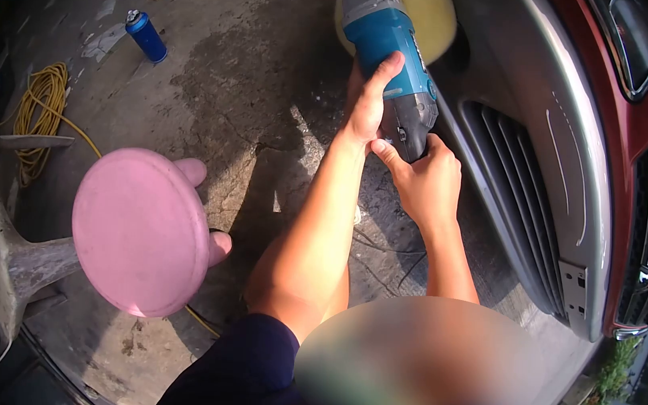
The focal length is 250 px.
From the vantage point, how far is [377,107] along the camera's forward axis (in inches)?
10.96

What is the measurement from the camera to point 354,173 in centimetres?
32.8

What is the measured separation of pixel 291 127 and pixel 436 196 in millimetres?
472

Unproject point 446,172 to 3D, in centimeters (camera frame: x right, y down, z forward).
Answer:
(14.6, -3.6, 26.7)

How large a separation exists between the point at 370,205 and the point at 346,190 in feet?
1.28

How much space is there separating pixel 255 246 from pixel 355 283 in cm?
34.4

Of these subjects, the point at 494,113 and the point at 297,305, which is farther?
the point at 494,113

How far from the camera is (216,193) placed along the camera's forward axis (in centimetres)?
59.7

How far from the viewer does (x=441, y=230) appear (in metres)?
0.27

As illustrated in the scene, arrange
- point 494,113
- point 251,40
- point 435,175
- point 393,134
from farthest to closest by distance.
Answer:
point 251,40, point 494,113, point 393,134, point 435,175

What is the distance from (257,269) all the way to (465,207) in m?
0.83

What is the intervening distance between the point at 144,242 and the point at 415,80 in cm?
44.8

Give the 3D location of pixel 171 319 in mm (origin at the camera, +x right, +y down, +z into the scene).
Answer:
(-466, 357, 590)

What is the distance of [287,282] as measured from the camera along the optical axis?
308mm

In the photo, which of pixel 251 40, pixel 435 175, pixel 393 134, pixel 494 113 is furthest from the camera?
pixel 251 40

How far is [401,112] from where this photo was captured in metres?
0.28

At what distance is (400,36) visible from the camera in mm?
244

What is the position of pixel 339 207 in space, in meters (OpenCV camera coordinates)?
(0.020, 0.007, 0.325)

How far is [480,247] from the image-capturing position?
0.92 m

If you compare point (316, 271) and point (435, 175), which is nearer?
point (435, 175)

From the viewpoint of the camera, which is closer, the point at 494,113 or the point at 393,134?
the point at 393,134

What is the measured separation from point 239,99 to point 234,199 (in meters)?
0.27

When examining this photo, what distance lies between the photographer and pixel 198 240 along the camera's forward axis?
0.33 m
